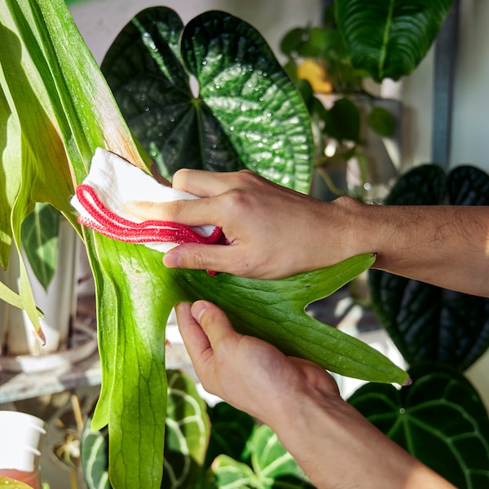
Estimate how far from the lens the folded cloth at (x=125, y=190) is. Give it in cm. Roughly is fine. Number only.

77

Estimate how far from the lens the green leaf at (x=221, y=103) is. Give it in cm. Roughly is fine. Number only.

100

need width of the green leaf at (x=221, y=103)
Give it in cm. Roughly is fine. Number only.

25

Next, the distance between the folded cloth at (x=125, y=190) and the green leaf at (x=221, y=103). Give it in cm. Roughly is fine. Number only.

27

